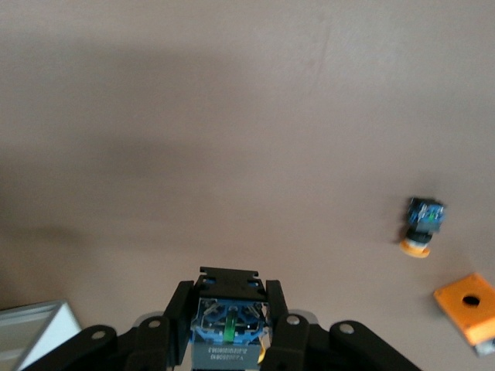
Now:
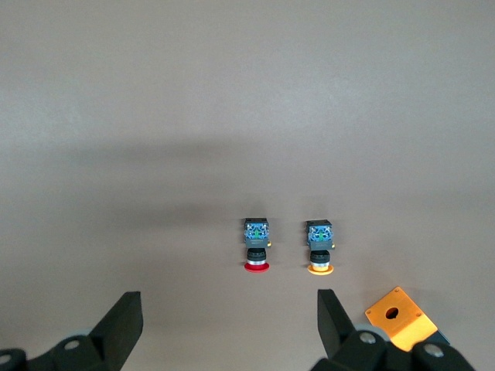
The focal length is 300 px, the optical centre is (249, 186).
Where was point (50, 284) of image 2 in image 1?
[107, 223]
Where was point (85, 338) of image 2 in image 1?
on the gripper
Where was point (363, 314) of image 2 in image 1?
[431, 294]
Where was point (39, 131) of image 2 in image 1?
[120, 29]
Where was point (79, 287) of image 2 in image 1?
[140, 231]
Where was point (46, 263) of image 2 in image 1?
[105, 200]
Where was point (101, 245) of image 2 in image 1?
[176, 188]
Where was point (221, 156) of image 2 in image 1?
[347, 107]
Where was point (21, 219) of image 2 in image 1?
[80, 143]
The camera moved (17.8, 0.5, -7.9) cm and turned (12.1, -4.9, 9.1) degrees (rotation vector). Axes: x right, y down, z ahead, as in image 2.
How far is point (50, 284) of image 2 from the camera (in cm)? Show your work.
Match in image 1: (107, 223)
Lens distortion: small
Without the rotation = (107, 223) rotated by (-12.1, 4.9, -9.1) degrees = (143, 308)
Shift in x = 143 - 50 = 93 px
Pixels from centre = 143 - 249 = -106 px
Depth = (focal length · move right - pixels from centre · move ahead) / shift = (300 · 17.8 - (-106) · (-7.9)) / 93 = (5340 - 837.4) / 93 = 4502.6 / 93 = 48.4 cm
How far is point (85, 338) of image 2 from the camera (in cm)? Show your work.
Match in image 1: it moves with the camera, so can't triangulate
Estimated depth ≈ 10.5 cm
